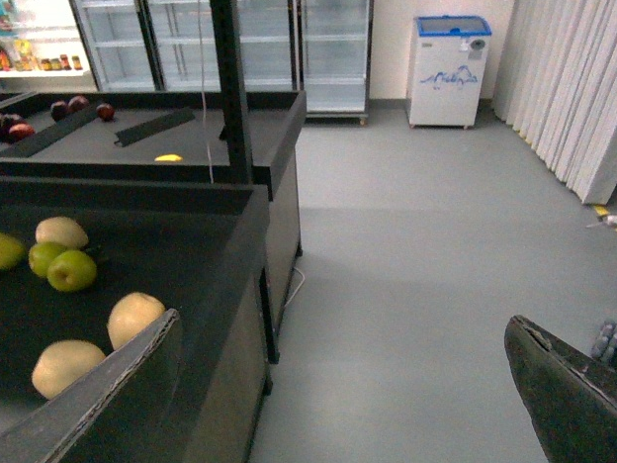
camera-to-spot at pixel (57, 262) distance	708 mm
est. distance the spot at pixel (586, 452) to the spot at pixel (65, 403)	96 mm
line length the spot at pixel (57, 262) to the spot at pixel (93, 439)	766 mm
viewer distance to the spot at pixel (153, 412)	85 mm
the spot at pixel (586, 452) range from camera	74 mm
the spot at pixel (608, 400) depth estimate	69 mm
